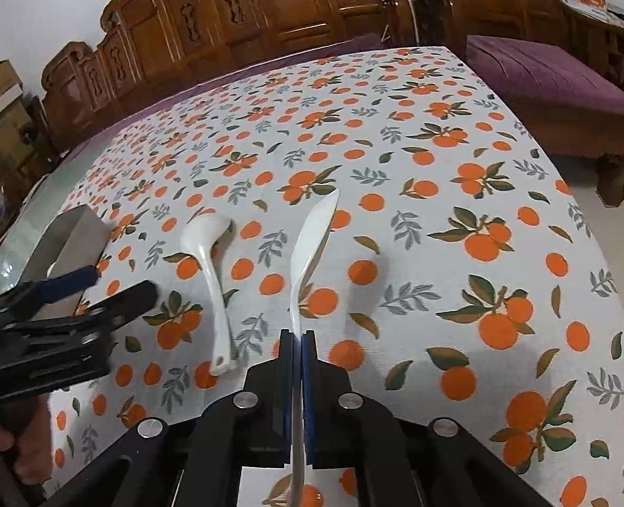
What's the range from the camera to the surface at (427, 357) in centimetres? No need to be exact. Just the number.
17
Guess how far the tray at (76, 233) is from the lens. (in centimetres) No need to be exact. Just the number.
29
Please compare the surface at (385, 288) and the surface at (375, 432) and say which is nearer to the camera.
surface at (375, 432)
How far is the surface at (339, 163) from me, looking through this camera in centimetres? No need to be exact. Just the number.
30
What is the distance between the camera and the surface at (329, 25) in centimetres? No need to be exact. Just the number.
95
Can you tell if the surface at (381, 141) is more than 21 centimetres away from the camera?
yes
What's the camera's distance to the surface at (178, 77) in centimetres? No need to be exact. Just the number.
117
